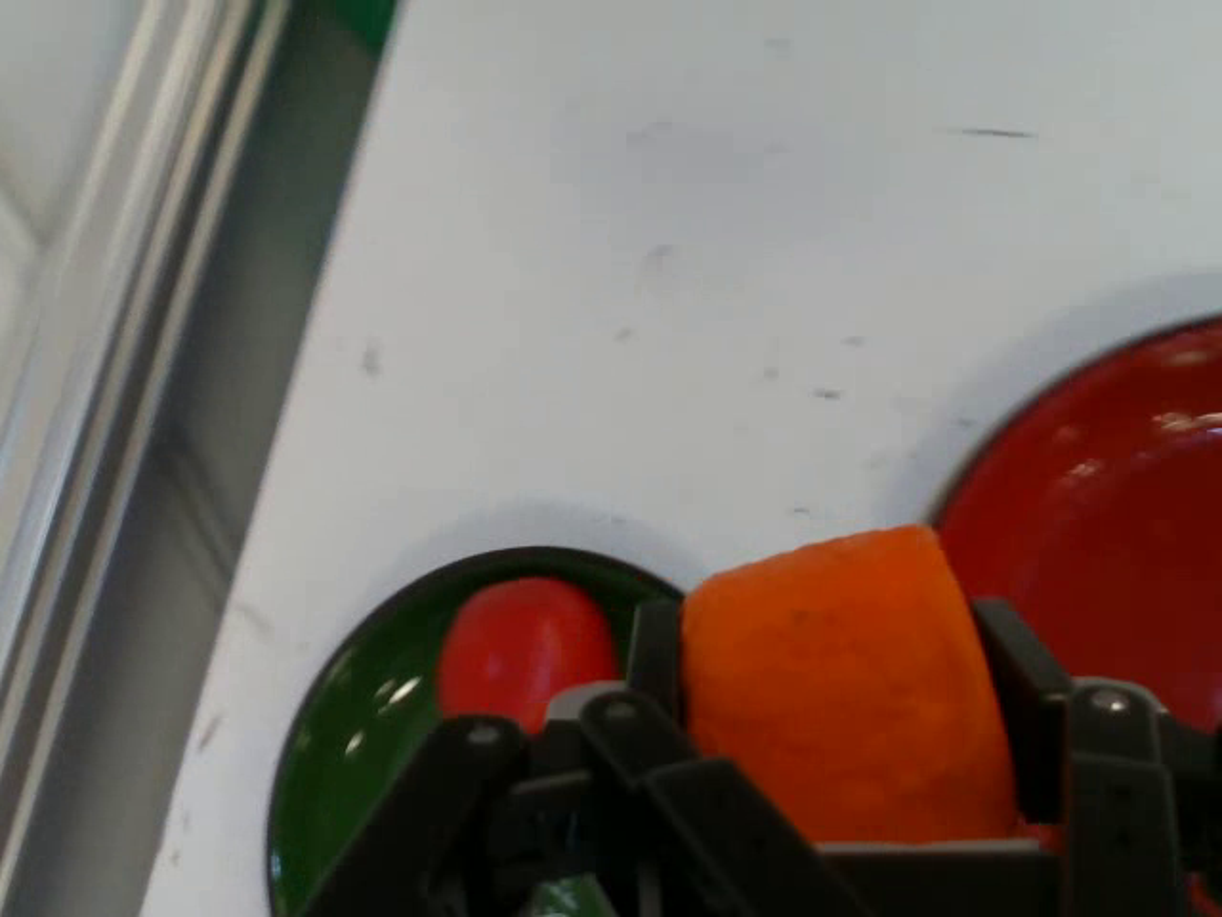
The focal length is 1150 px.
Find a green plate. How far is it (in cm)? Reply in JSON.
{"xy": [354, 736], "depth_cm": 48.6}
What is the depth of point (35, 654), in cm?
55.5
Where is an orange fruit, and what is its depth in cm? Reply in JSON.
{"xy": [842, 686], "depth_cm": 15.4}
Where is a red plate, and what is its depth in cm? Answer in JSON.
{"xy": [1108, 478], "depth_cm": 42.4}
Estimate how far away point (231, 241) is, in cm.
65.1
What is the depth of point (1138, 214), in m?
0.45
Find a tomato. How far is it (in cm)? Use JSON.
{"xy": [522, 646], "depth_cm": 40.8}
